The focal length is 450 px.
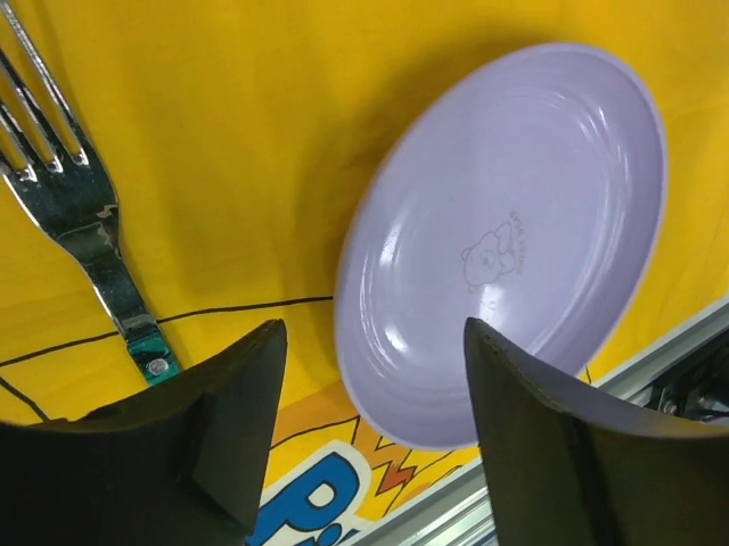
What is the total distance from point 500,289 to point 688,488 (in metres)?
0.20

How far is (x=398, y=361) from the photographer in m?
0.22

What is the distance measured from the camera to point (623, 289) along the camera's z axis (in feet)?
0.86

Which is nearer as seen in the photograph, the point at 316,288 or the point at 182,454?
the point at 182,454

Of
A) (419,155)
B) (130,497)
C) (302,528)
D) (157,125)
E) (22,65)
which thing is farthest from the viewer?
(302,528)

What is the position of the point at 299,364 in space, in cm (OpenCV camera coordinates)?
(-3.2, 4.0, 19.7)

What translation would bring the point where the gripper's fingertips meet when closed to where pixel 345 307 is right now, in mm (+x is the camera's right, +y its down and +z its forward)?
(-10, -6, 22)

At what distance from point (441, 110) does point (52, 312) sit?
144 mm

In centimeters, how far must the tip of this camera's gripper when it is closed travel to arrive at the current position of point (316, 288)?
4.5

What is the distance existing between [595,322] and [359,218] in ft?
0.62

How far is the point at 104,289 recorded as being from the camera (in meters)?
0.14

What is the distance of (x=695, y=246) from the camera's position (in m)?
0.34

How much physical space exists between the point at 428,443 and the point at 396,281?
8.8 cm

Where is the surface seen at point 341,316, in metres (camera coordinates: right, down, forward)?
(-0.011, 0.016, 0.170)

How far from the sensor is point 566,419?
69 mm

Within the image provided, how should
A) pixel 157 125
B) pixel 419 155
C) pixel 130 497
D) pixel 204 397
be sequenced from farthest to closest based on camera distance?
1. pixel 419 155
2. pixel 157 125
3. pixel 204 397
4. pixel 130 497

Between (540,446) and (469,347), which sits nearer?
(540,446)

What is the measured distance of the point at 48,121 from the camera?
12.1 cm

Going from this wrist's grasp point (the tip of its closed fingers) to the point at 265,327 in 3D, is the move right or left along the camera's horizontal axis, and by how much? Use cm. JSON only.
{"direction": "left", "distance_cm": 3.3}

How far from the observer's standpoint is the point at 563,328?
0.905ft

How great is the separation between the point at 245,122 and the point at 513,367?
0.369 ft

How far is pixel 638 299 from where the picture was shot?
331 millimetres

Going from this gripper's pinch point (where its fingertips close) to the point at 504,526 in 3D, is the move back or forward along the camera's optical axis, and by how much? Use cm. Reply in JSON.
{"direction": "back", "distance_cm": 4.7}

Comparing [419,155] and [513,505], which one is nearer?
[513,505]

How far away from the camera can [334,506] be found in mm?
251

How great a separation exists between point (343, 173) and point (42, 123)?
0.308 ft

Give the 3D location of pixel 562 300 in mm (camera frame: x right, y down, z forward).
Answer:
(118, 17, 272)
